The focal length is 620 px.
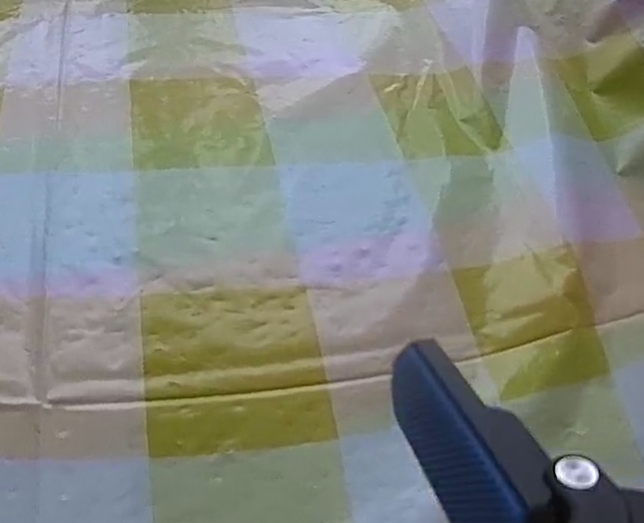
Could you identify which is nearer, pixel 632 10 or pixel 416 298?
pixel 416 298

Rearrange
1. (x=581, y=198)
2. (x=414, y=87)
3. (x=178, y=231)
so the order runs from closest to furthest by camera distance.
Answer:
(x=178, y=231) < (x=581, y=198) < (x=414, y=87)

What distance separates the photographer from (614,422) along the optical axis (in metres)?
0.202

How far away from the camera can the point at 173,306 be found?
7.61 inches

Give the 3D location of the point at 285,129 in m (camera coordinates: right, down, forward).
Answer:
(-0.015, -0.055, 0.252)

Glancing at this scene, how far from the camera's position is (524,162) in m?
0.266

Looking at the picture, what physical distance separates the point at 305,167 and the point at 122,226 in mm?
76

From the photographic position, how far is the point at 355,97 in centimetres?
27.3

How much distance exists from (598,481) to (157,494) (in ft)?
0.390

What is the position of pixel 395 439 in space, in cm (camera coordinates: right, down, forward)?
(2.5, 5.5, 18.4)

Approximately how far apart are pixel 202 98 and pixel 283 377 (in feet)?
0.428

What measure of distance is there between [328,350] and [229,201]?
0.068 metres

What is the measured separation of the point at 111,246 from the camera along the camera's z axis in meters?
0.201

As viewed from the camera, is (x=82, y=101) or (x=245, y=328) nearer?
(x=245, y=328)

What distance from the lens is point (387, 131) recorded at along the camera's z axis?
0.264 meters

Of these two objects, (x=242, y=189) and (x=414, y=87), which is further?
(x=414, y=87)

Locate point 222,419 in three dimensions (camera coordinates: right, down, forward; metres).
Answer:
(-0.028, 0.047, 0.176)

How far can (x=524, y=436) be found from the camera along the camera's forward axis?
93 millimetres

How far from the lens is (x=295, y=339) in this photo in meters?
0.197

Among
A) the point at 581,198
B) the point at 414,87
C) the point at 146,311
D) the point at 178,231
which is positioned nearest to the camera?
the point at 146,311

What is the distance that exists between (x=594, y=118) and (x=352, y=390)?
0.202m

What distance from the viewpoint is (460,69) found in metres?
0.297

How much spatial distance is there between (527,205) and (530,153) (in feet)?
0.106
